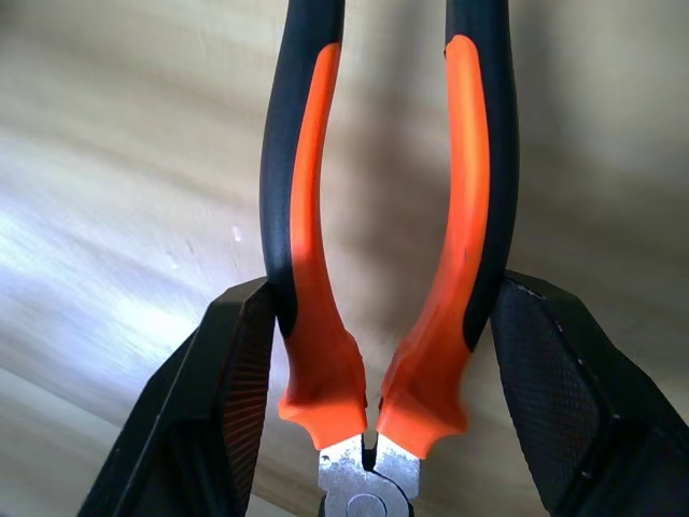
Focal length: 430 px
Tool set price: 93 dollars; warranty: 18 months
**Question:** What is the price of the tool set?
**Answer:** The tool set costs 93 dollars.

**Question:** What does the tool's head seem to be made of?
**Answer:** It seems to be made of metal.

**Question:** what depth is the point at 150,323 at
**Answer:** 0.137 meters.

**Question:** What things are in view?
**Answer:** A pair of pliers, two black gripper fingers and a wood-look surface are in view.

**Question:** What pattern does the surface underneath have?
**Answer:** It has a pale, streaky wood-grain pattern.

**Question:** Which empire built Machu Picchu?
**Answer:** The Inca Empire built Machu Picchu.

**Question:** Distance between the point at 115,290 and the orange-and-black pliers at pixel 313,215 please
**Answer:** 0.088 meters.

**Question:** Estimate depth: the orange-and-black pliers at pixel 313,215.
**Answer:** 0.086 meters.

**Question:** What's the depth to the point at 59,411?
**Answer:** 0.145 meters.

